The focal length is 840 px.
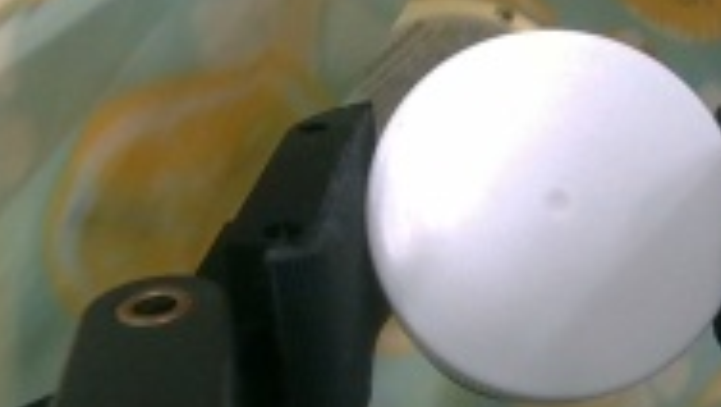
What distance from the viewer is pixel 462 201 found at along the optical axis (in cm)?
8.0

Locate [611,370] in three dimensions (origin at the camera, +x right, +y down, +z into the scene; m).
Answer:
(0.024, 0.016, 0.077)

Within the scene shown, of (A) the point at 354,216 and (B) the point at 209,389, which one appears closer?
(B) the point at 209,389

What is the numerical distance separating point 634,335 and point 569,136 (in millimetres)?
21

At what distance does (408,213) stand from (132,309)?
0.03 m

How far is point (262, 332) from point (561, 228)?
0.097ft

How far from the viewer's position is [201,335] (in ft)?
0.22

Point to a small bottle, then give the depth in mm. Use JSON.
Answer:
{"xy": [550, 213], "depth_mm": 79}

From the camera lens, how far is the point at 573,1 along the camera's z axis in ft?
0.77

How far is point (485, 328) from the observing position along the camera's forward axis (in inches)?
3.07

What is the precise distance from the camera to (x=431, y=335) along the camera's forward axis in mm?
80

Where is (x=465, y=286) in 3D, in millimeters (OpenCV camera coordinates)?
(10, 8, 79)

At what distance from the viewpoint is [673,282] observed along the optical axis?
0.08m

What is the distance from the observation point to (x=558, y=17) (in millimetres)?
234

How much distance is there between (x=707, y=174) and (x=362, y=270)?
0.118 ft

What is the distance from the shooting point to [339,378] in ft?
0.24

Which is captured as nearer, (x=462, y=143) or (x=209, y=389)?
(x=209, y=389)
